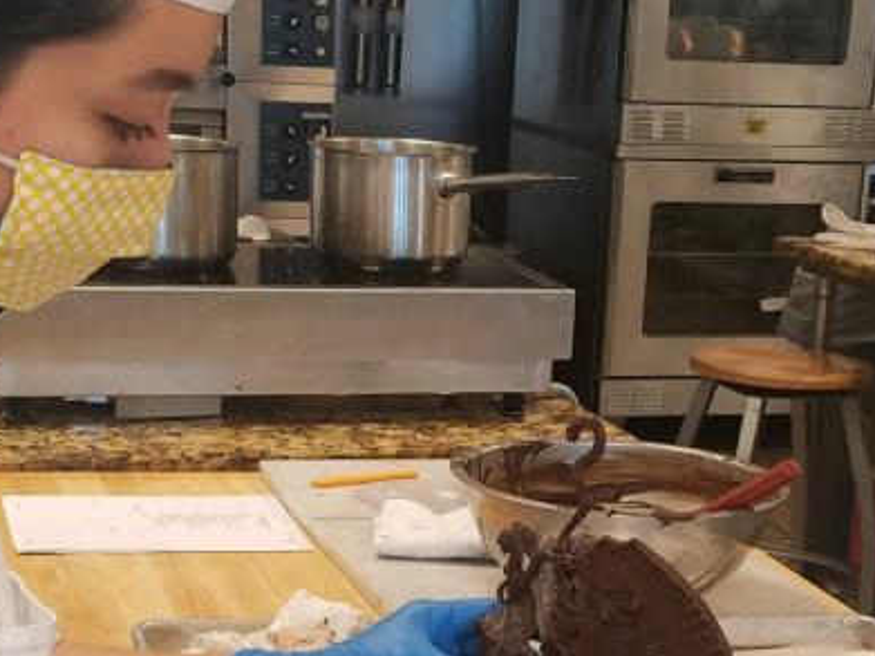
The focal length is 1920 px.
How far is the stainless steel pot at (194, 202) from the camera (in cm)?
278.1
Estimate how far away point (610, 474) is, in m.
1.95
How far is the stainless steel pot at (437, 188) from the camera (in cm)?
283.8
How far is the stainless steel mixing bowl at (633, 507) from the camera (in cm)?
190.5
